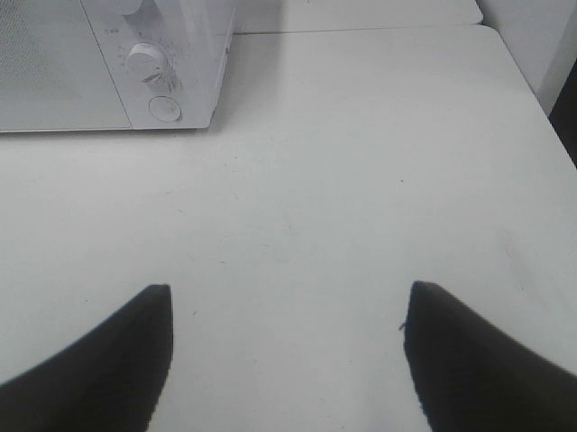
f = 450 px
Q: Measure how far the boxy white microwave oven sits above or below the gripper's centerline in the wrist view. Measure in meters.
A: You need 0.036 m up.
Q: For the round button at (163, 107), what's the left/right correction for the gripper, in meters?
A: For the round button at (163, 107): 0.132 m left.
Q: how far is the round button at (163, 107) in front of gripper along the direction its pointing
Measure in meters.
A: Still 0.414 m.
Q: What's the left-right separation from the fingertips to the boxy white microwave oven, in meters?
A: Around 0.199 m left.
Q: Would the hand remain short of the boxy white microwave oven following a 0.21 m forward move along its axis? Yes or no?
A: Yes
